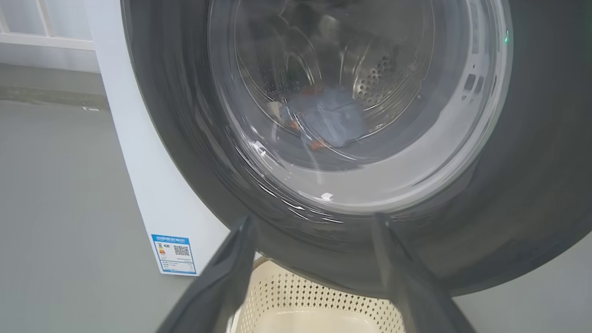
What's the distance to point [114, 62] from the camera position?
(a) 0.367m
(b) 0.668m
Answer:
a
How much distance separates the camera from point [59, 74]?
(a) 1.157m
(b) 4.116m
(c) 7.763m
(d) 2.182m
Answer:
a
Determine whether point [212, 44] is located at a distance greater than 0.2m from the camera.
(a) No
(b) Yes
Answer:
b
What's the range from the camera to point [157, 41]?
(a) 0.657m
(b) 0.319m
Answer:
b
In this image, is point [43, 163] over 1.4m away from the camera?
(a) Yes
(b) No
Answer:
b
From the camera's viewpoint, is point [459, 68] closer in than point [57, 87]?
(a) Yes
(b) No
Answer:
a
